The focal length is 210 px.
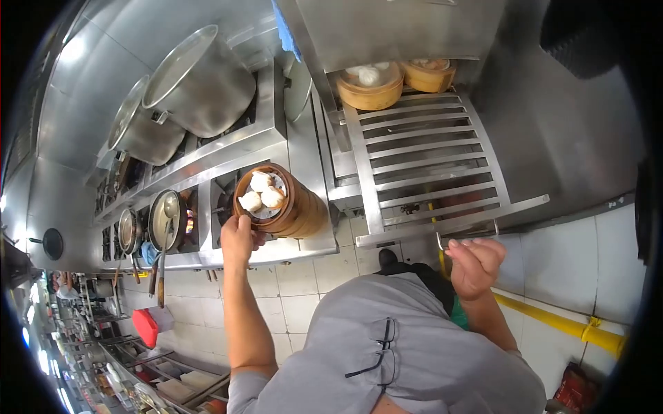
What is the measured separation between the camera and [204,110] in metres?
0.678

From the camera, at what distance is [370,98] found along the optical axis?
36.5cm

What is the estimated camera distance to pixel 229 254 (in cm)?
36.4

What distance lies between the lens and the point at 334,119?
1.623 ft

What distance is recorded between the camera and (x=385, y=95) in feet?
1.176

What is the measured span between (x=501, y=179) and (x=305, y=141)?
0.679m

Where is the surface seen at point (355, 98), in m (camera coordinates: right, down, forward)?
(0.058, -0.224, 0.385)

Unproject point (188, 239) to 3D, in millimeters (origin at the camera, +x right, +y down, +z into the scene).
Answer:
(-650, 137, 836)

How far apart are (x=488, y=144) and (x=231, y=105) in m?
0.840

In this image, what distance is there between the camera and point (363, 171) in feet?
1.272

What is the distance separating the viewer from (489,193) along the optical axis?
0.328 meters

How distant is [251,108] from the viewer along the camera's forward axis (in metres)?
0.709

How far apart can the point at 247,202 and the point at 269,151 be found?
1.370 ft

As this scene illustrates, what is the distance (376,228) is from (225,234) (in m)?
0.286

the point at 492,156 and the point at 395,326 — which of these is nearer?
the point at 395,326

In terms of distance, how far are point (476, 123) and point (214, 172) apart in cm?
97.3

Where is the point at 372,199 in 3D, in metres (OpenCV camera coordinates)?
(0.080, -0.018, 0.376)

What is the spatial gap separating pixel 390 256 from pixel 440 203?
1076 mm

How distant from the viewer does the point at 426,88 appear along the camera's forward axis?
0.380 m
